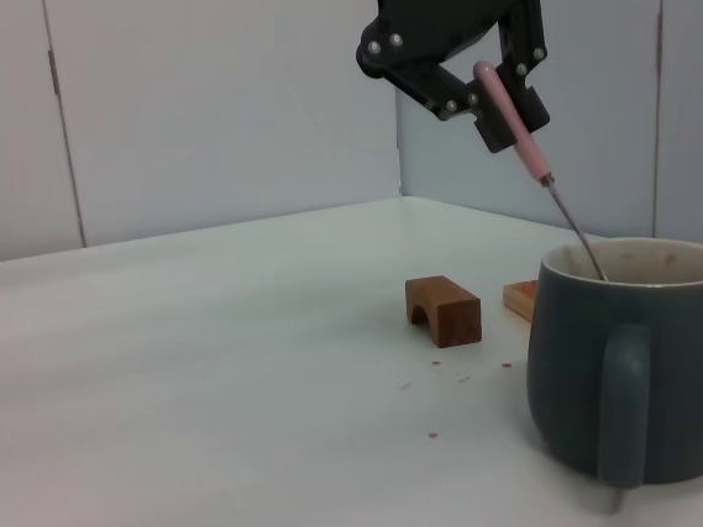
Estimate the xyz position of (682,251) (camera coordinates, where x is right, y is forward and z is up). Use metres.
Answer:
(0.152, 0.344, 0.006)

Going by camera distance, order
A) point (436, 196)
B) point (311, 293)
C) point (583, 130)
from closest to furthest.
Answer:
point (311, 293) < point (583, 130) < point (436, 196)

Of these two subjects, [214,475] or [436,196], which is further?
[436,196]

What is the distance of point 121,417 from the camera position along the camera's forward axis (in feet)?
1.340

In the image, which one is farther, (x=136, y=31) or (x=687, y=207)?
(x=136, y=31)

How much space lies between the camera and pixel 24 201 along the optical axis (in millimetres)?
813

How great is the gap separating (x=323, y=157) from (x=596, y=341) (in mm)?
677

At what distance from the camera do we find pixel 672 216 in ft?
2.138

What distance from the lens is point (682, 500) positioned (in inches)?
11.90

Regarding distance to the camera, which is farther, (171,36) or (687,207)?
(171,36)

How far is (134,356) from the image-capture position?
49.7cm

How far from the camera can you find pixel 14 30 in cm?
77.2

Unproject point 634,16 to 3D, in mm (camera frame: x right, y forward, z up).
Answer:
(243, 644, 212)

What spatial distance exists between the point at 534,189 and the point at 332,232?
221 mm

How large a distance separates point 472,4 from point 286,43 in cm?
60.4

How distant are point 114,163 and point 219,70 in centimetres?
15.9

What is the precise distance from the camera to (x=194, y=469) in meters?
0.349

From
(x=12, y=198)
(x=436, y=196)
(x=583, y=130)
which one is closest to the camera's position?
(x=583, y=130)

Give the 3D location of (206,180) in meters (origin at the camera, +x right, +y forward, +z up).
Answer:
(-0.171, 0.888, 0.098)

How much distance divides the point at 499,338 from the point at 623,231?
281 millimetres

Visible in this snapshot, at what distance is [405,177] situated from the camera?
991 mm

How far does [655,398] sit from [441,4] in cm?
18.3

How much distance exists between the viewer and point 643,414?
271 mm
